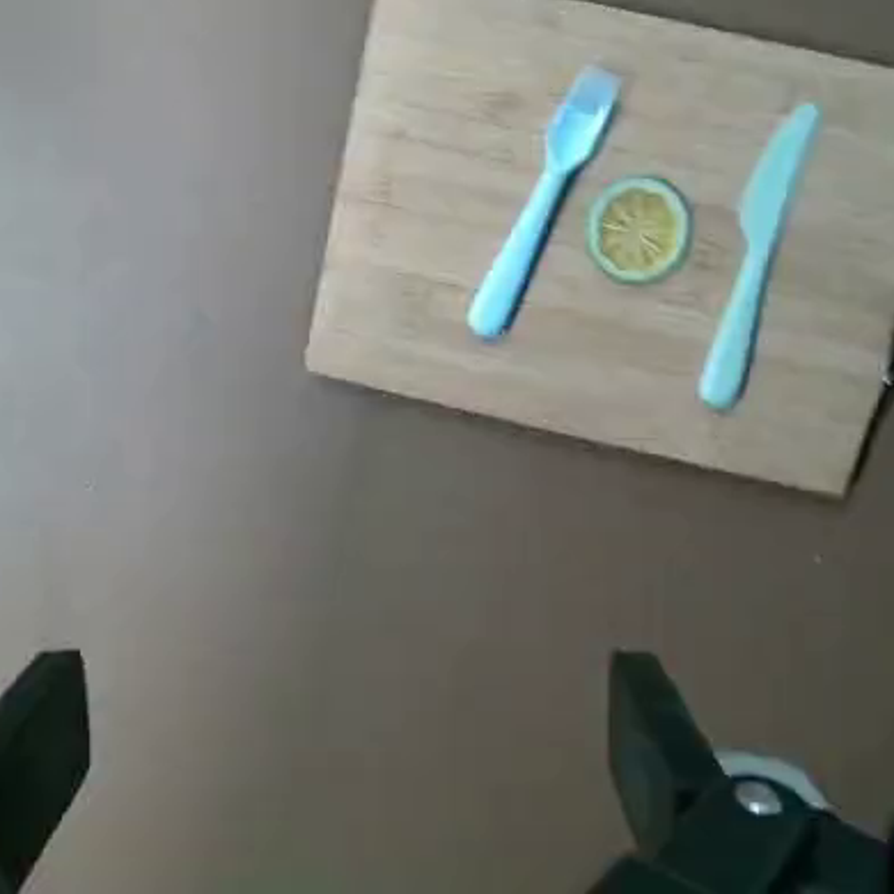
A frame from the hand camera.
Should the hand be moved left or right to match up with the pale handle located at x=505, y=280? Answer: right
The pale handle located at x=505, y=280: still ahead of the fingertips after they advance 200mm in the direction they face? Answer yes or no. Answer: yes
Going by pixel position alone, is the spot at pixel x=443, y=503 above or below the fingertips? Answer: above
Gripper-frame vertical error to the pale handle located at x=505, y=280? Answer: up by 51mm
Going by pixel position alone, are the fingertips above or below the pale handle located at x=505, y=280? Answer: below
